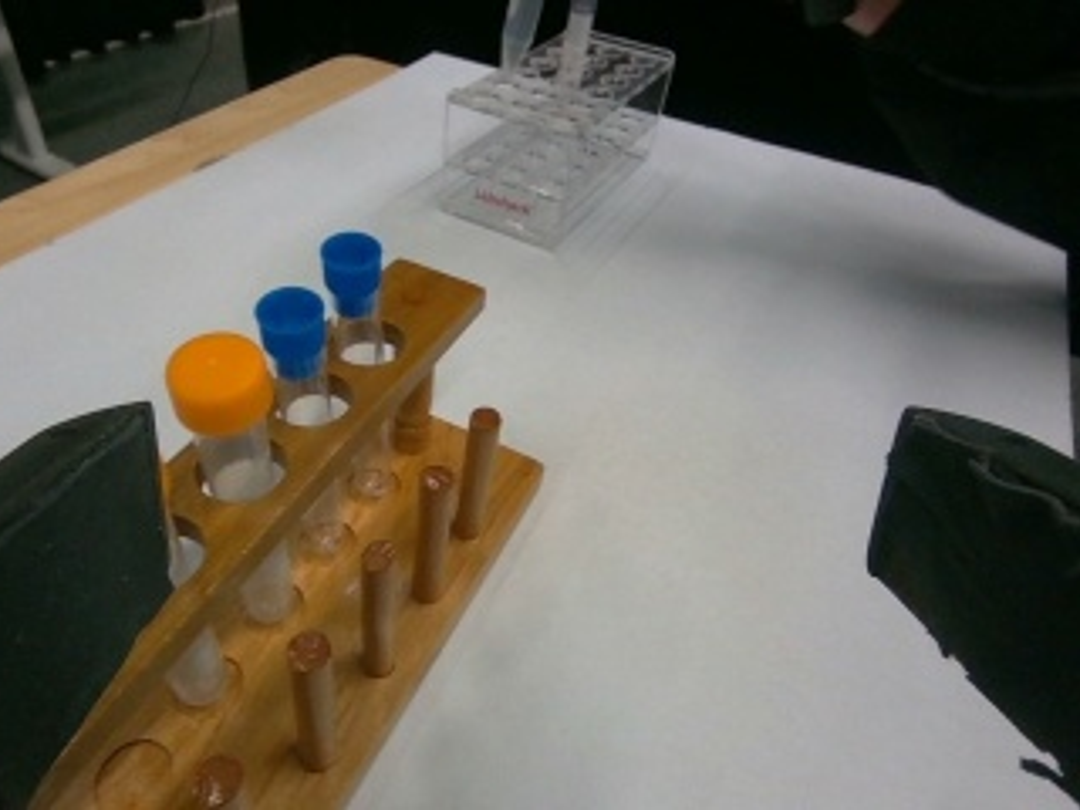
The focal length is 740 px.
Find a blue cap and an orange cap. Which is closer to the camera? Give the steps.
Blue cap: pixel (352, 254), depth ≈ 19.3 cm
Orange cap: pixel (217, 372), depth ≈ 15.0 cm
Comparison: 15.0 < 19.3
Closer: orange cap
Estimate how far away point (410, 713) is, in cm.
22.9
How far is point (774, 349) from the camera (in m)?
0.373
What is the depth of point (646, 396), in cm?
34.1
